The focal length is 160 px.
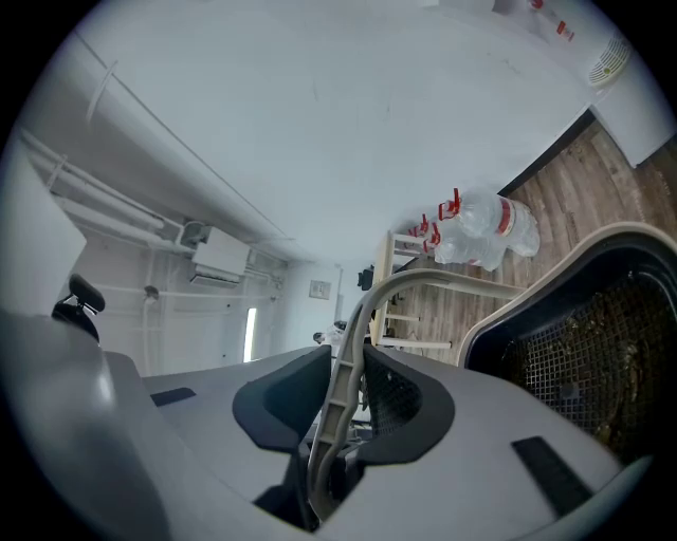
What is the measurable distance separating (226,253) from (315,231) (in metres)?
1.366

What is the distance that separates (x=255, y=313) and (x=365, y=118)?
147.89 inches

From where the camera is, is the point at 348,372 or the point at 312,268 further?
the point at 312,268

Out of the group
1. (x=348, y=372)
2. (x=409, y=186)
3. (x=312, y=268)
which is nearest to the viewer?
(x=348, y=372)

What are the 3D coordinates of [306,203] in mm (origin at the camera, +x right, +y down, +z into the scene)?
(-332, -547, 1287)

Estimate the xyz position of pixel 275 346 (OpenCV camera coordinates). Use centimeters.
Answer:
(-182.6, 206.5, 375.1)

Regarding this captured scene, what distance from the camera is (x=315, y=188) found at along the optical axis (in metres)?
1.071

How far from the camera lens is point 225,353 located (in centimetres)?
248.4

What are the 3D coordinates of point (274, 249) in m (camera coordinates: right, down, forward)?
(-1.380, -0.344, 2.959)

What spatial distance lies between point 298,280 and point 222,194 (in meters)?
2.948

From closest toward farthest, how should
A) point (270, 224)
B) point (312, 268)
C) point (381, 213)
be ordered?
point (381, 213), point (270, 224), point (312, 268)

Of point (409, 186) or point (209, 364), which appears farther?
point (209, 364)

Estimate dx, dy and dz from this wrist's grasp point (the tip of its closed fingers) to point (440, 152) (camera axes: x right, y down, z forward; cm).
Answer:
(46.2, -60.3, 49.3)

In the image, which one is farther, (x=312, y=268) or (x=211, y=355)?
(x=312, y=268)

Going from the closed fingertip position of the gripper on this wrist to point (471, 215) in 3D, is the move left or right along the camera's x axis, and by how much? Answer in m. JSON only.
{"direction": "right", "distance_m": 0.674}

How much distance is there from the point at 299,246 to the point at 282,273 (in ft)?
5.474

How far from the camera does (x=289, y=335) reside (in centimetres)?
377.9

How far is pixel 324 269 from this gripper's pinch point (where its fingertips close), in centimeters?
384.7

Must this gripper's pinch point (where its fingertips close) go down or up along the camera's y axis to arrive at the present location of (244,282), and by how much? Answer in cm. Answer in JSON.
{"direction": "down", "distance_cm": 25.2}

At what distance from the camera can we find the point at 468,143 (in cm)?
49.4

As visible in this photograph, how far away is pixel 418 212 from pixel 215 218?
7.646 ft

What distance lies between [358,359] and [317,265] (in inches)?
153.87

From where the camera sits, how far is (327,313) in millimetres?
3787

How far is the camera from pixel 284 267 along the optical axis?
12.956 ft

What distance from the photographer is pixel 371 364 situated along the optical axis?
91 mm

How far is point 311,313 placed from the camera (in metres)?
3.824

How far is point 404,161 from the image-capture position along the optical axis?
2.336 feet
